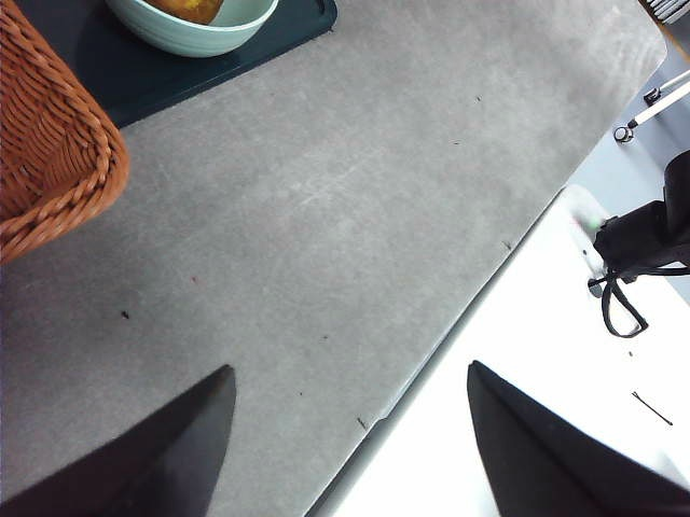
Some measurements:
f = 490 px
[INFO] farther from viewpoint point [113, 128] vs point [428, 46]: Point [428, 46]
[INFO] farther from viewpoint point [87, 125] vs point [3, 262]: Point [87, 125]
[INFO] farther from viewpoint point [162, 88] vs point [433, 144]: Point [433, 144]
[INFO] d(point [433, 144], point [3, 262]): 13in
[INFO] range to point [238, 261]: 12in
